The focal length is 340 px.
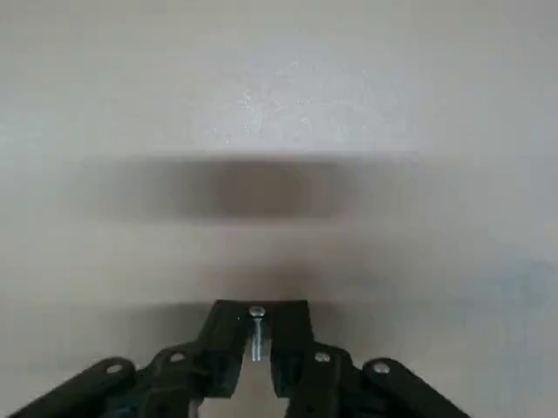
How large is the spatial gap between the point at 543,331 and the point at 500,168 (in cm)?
8.6

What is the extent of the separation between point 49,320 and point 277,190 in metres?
0.130

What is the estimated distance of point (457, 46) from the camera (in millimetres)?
146

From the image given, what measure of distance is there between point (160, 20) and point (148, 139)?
0.052 meters

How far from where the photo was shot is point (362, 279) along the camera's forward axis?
162mm

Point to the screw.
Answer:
(257, 334)

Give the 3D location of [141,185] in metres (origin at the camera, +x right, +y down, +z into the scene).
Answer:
(-0.065, -0.013, 0.156)

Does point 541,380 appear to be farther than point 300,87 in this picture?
Yes

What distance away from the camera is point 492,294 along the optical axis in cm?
16.4

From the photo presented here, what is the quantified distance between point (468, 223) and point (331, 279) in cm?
7.0

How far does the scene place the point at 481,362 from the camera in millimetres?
169

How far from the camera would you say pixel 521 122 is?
15.2cm

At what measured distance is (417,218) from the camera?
0.158 meters

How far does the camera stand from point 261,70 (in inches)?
5.84

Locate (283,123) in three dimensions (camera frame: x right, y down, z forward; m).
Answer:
(0.001, -0.040, 0.151)

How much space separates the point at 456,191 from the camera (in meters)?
0.157
